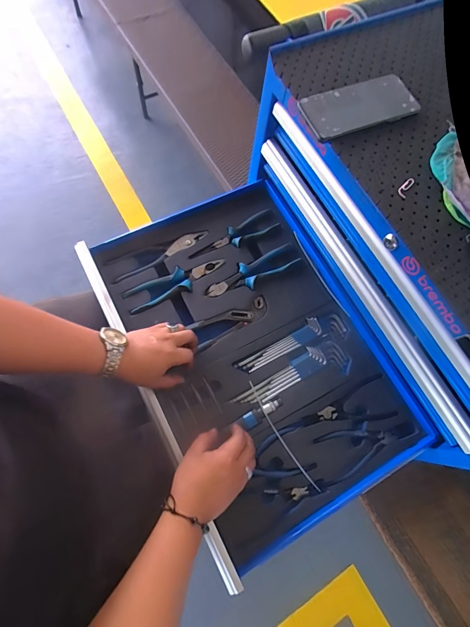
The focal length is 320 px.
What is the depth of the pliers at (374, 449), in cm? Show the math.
Edges: (324, 483), (414, 439)
Physical size across the view ≈ 17.2 cm
Apparent size = sqrt((414 - 324)^2 + (483 - 439)^2) = 100 px
Depth = focal length * physical size / apparent size = 320 * 17.2 / 100 = 55.0 cm
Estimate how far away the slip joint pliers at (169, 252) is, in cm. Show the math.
Edges: (113, 280), (206, 231)
Physical size across the view ≈ 20.7 cm
Apparent size = sqrt((206 - 113)^2 + (280 - 231)^2) = 105 px
Depth = focal length * physical size / apparent size = 320 * 20.7 / 105 = 63.1 cm
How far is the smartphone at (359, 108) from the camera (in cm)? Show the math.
Edges: (307, 122), (410, 91)
Physical size across the view ≈ 14.8 cm
Apparent size = sqrt((410 - 307)^2 + (122 - 91)^2) = 108 px
Depth = focal length * physical size / apparent size = 320 * 14.8 / 108 = 43.9 cm
